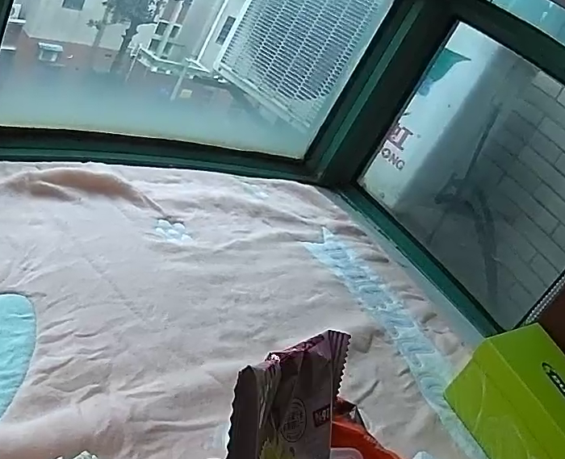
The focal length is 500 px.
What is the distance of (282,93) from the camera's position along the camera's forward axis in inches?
30.69

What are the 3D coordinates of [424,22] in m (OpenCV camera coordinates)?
(0.242, -0.362, 0.774)

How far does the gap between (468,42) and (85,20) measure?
0.791 metres

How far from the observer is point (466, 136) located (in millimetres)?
1070

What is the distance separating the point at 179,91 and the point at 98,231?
0.282m

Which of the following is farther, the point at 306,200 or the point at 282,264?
the point at 306,200

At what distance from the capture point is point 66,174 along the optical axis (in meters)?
0.495

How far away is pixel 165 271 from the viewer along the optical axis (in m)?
0.451

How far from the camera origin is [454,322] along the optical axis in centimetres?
67.9

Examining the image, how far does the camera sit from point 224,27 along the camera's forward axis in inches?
25.00

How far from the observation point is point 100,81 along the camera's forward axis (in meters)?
0.575

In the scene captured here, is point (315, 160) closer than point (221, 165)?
No

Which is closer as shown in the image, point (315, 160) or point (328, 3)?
point (328, 3)

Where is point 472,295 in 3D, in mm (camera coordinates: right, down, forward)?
(314, 96, 775)

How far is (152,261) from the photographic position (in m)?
0.454

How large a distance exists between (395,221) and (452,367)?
0.355 m

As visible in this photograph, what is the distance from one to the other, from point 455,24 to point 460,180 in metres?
0.454

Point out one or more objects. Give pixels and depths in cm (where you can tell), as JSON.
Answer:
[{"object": "pink blanket", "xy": [113, 304], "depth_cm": 38.1}, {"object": "dark red snack wrapper", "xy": [290, 415]}]
